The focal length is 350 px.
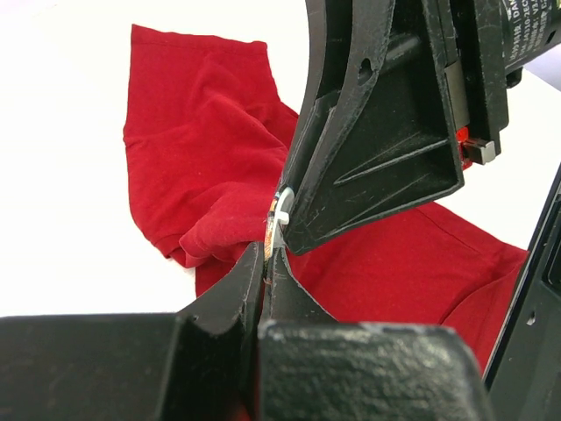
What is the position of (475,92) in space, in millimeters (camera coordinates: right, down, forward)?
(75, -46, 129)

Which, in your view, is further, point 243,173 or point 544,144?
point 544,144

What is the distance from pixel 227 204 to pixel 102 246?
137 mm

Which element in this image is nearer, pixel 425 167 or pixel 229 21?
pixel 425 167

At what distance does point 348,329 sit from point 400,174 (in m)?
0.126

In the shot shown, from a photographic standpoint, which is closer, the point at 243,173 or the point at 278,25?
the point at 243,173

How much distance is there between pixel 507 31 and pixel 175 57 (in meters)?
0.427

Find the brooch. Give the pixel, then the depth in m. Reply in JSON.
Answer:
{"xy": [278, 219], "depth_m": 0.145}

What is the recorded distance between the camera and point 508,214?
1.519ft

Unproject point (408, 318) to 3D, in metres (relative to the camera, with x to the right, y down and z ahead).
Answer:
(0.146, 0.116, 0.383)

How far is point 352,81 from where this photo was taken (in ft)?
0.411

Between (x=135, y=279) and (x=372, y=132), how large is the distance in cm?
29.8

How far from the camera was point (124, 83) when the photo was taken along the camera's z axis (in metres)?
0.435

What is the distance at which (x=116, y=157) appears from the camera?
396 mm

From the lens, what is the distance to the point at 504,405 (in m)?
0.368

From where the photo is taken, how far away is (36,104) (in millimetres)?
403

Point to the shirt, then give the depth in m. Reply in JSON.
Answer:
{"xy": [193, 132], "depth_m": 0.422}

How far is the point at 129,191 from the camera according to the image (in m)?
0.381

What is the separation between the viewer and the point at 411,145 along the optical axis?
5.54 inches
